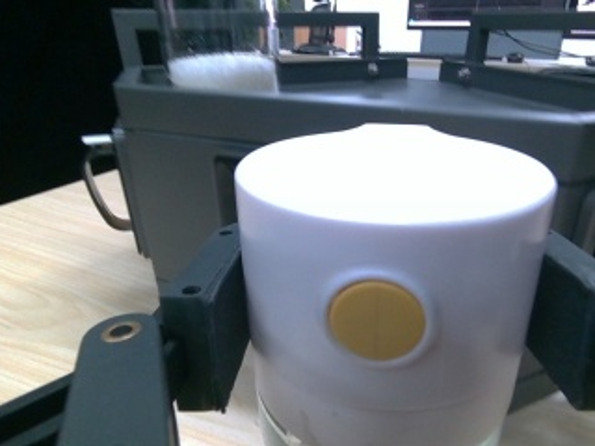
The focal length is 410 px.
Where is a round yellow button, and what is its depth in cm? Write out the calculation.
Location: (389, 307)
Edges: (328, 319), (424, 319)
Apparent size = 424 − 328 = 96 px
True size ≈ 1.5 cm
Distance = focal length × true size / apparent size = 410 × 1.5 / 96 = 6.4 cm
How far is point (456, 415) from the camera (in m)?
0.070
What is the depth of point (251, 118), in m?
0.180
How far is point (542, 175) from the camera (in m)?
0.073
